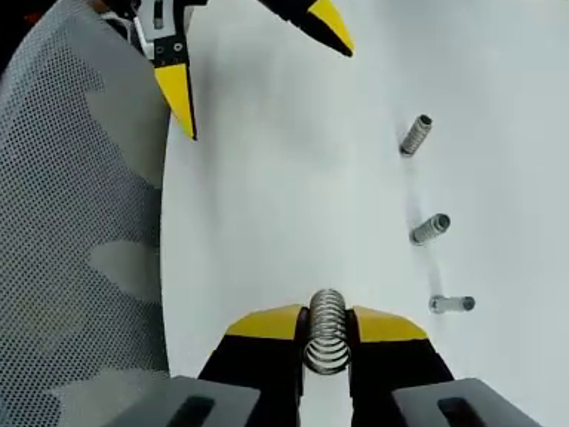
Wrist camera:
is the spring at (x=328, y=341) closer than 160 mm to the camera
yes
Less than 400 mm between the lens and point (x=132, y=144)?
yes
Which one's nearer, point (x=122, y=51) or point (x=311, y=46)? Reply in plain English.
In the comparison between point (x=122, y=51) and point (x=311, y=46), the closer to the camera is point (x=122, y=51).
What depth does the camera see point (x=91, y=375) at? A rough figure will do. Reply in plain English.
Measured from the camera, point (x=91, y=375) is 201 mm away.
Camera-to-point (x=494, y=234) range? A rough figure will do. Reply in plain English.
The camera is separated from point (x=494, y=234) by 261 mm.
What's the z-distance of point (x=463, y=70) from the camera? A rough figure will do. Reply in plain English.
From the viewpoint of this photo, point (x=463, y=70) is 318 mm away.
